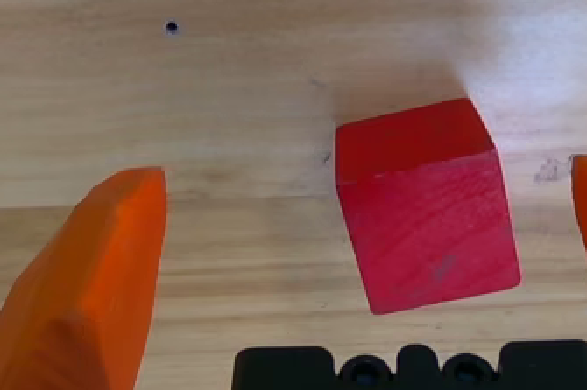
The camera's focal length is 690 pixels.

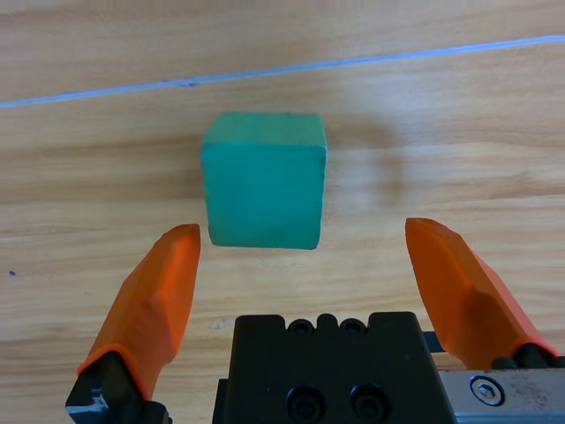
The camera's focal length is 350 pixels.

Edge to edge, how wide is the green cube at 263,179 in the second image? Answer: Something like 4.0 cm.
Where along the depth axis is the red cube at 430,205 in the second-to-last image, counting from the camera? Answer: It's 16.7 cm away.
